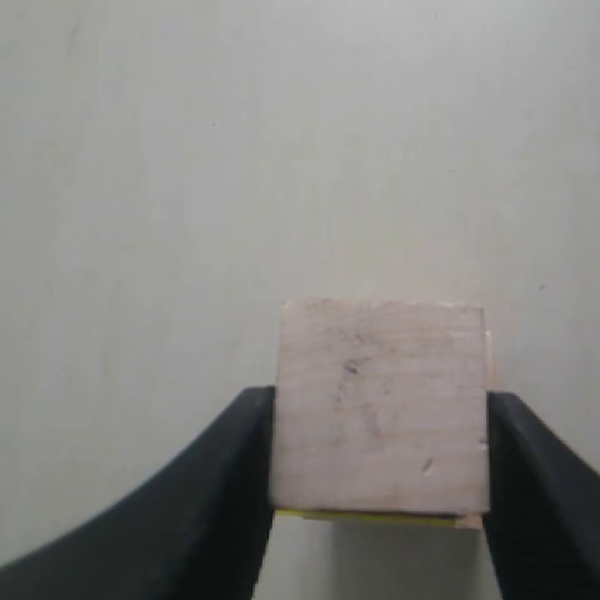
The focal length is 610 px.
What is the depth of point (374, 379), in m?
0.119
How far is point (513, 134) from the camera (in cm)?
38.6
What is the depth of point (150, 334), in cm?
37.0
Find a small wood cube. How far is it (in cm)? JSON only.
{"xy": [379, 424], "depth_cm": 10.0}
